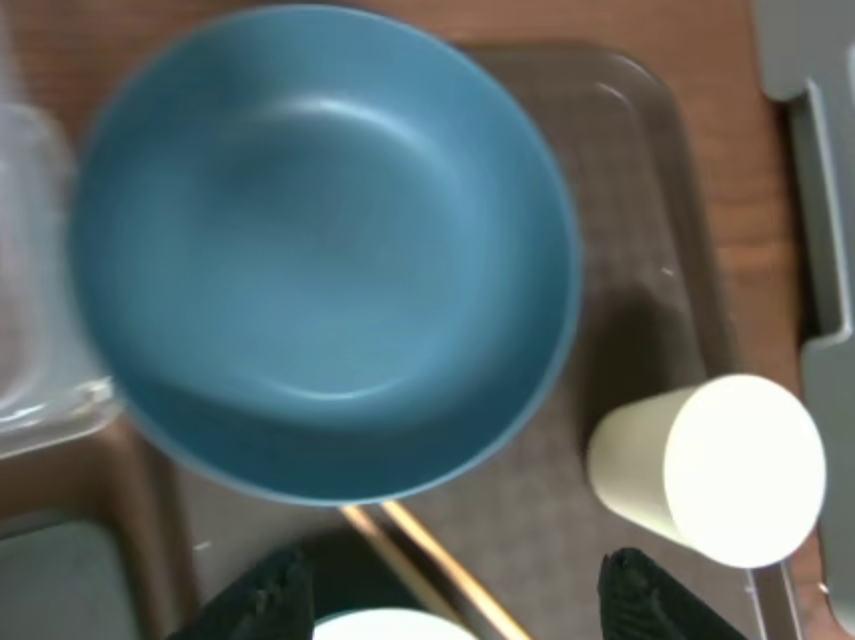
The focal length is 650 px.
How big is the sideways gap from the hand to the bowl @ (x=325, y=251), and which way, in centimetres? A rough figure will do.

6 to the left

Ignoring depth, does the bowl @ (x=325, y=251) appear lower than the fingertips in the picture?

no

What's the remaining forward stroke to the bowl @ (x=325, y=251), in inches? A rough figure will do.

9

